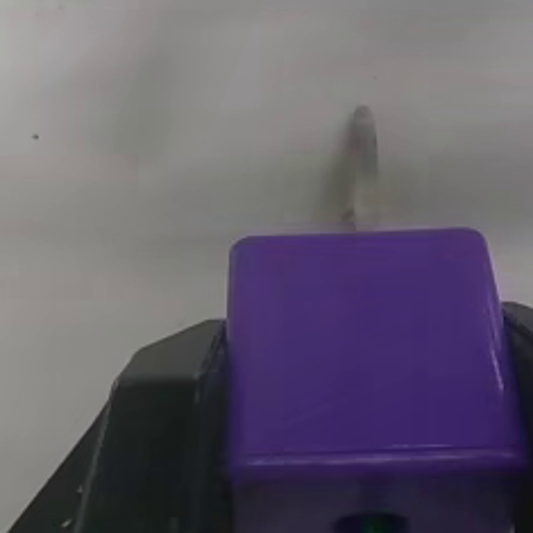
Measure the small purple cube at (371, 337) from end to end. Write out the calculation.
Actual span ≈ 3.1 cm
Endpoints: (367, 232), (379, 526)
Apparent span = √((379 - 367)² + (526 - 232)²) = 294 px
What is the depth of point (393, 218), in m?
0.13
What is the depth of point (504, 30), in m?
0.16
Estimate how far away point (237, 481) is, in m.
0.08
